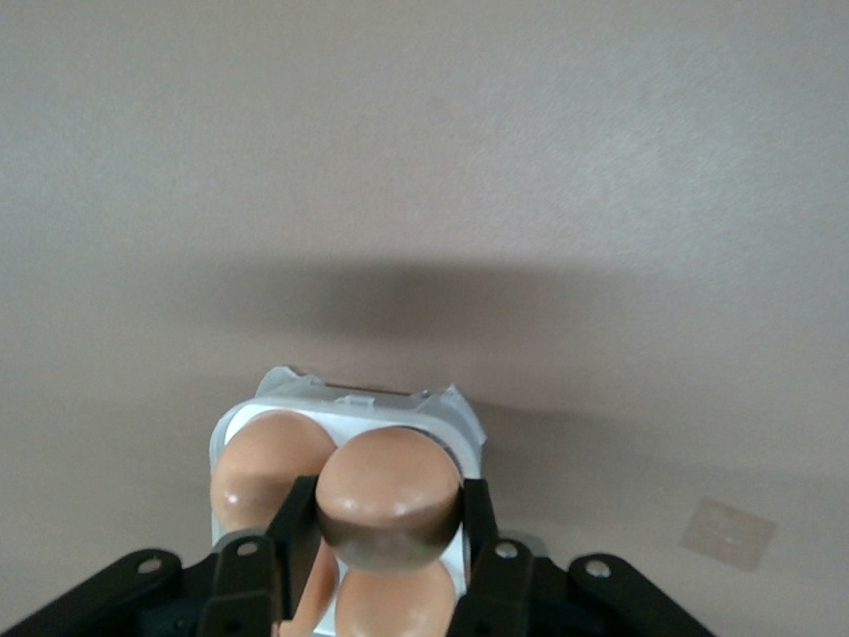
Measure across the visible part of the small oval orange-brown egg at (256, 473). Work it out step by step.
Physical size ~ 4.3 cm
Opposite edges: (216, 515), (310, 419)
Size in the image = sqrt((310 - 216)**2 + (515 - 419)**2) = 134 px
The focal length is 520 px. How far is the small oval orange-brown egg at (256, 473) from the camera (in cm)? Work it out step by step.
Distance = focal length * physical size / size in the image = 520 * 4.3 / 134 = 16.7 cm
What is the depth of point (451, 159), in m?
0.194
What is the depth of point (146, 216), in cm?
22.0
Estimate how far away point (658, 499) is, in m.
0.202
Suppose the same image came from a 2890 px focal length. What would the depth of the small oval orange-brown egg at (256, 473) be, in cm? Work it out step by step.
Distance = focal length * physical size / size in the image = 2890 * 4.3 / 134 = 92.7 cm
